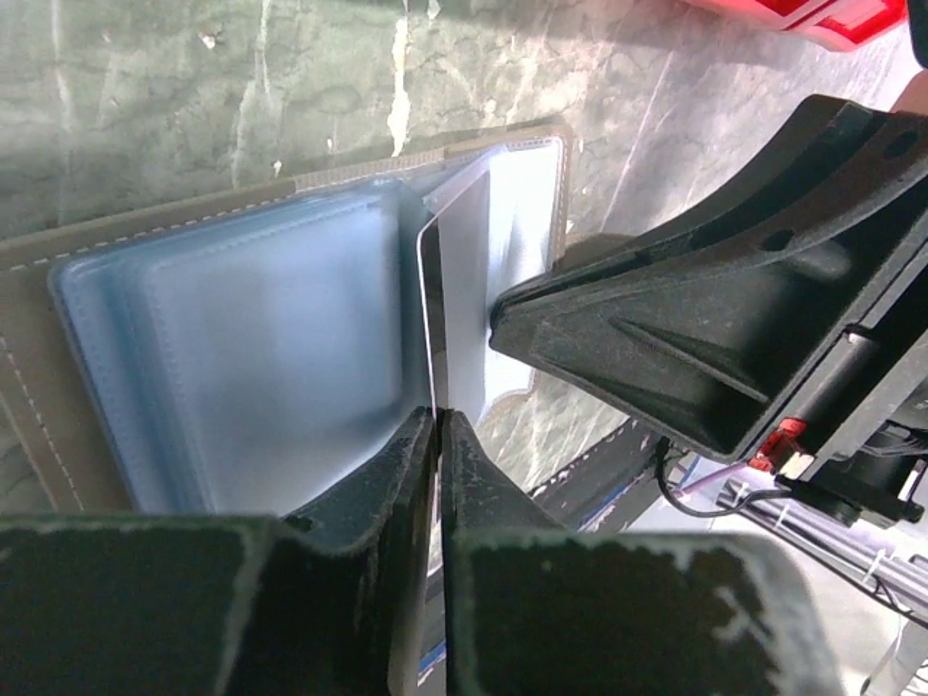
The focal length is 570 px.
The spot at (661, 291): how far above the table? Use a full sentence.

Measured up from the table, the spot at (661, 291) is at 51mm.

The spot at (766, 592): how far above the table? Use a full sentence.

The spot at (766, 592) is 107mm above the table.

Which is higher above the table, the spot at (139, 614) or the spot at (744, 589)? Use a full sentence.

The one that's higher is the spot at (744, 589).

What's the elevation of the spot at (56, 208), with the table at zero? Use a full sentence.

Relative to the table, the height of the spot at (56, 208) is 0mm.

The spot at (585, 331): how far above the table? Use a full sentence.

The spot at (585, 331) is 36mm above the table.

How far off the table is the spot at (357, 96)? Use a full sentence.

The spot at (357, 96) is 0mm above the table.

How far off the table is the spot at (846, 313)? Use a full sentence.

Measured up from the table, the spot at (846, 313) is at 94mm.

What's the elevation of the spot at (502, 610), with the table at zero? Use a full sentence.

The spot at (502, 610) is 98mm above the table.

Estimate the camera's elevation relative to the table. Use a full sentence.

The lens's height over the table is 108mm.

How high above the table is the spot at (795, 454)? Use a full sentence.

Measured up from the table, the spot at (795, 454) is at 97mm.

